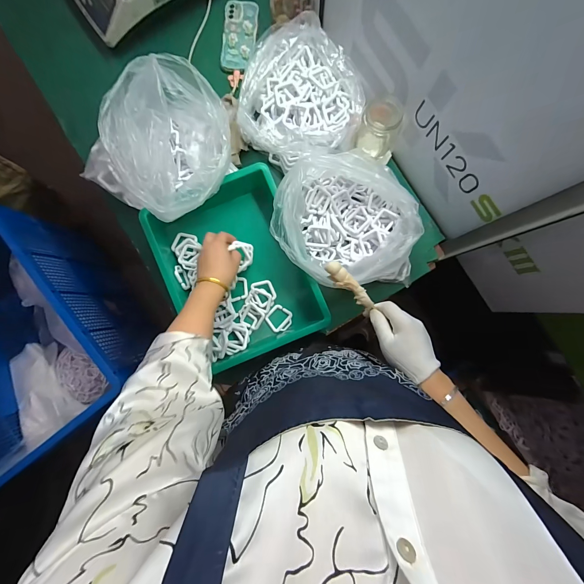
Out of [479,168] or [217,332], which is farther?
[217,332]

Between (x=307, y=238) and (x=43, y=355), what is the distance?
4.486ft

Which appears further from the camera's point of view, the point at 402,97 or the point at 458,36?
the point at 402,97

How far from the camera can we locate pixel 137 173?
475mm

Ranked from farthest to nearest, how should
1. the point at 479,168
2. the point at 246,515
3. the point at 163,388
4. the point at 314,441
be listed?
1. the point at 479,168
2. the point at 163,388
3. the point at 314,441
4. the point at 246,515

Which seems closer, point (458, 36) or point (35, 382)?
point (458, 36)

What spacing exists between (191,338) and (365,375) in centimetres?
23.6

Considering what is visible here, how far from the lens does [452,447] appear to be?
22.1 centimetres

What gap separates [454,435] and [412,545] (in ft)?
0.320

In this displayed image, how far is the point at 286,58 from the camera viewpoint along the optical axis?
561 millimetres

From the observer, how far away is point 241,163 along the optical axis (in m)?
0.630

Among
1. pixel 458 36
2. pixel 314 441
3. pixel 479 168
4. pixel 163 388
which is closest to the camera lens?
pixel 314 441

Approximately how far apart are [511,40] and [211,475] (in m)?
0.582

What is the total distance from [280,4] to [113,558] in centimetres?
85.8

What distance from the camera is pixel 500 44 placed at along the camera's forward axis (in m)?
0.370

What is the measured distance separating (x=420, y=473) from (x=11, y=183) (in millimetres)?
1465

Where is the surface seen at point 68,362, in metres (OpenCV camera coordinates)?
(-0.966, 0.303, 1.222)

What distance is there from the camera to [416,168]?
0.607 metres

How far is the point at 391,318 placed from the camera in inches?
17.04

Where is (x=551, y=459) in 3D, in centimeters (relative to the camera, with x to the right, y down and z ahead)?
(107.7, 69.3, 117.2)

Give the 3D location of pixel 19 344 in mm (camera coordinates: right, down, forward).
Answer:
(-1255, 244, 1302)

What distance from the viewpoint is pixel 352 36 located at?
21.69 inches

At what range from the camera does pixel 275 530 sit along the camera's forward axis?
17.0 centimetres
